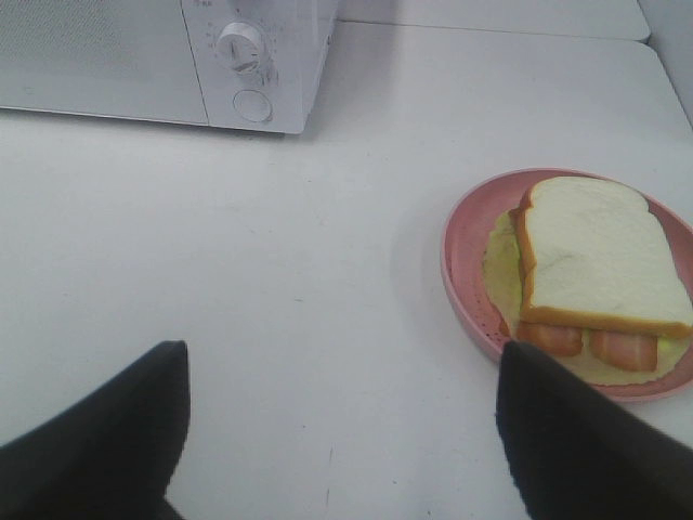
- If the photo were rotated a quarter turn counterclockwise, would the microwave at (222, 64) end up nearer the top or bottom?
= bottom
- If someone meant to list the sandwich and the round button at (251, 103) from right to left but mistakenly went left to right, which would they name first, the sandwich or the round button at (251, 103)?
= the round button
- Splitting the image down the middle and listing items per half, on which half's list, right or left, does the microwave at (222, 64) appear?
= left
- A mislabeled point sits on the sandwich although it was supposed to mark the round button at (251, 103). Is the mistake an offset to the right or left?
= right
